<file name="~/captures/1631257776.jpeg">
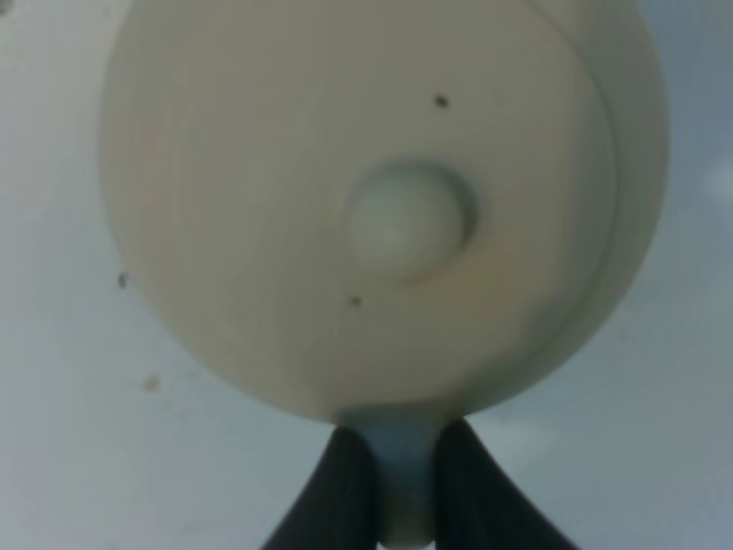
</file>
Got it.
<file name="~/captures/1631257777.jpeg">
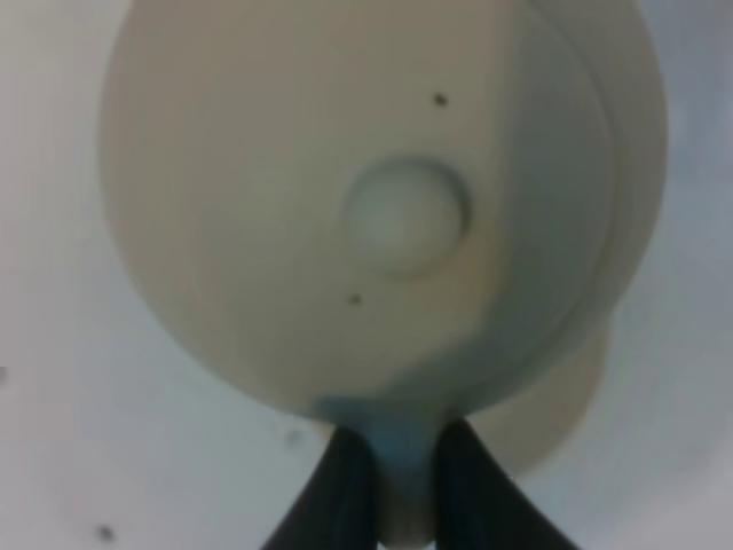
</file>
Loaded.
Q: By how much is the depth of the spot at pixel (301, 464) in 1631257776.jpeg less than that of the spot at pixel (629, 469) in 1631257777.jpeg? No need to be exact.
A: 80 millimeters
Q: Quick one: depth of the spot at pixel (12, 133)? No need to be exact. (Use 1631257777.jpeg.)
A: 200 millimeters
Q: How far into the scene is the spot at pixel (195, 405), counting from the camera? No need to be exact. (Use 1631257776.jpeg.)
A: 185 millimeters
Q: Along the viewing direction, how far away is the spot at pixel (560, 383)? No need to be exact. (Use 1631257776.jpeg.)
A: 197 millimeters
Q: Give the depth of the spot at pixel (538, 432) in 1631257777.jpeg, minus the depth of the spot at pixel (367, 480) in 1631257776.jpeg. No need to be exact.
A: 160 millimeters
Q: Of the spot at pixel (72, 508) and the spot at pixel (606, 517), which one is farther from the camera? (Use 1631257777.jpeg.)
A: The spot at pixel (606, 517)
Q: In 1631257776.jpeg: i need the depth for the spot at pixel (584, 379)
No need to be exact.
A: 198 millimeters
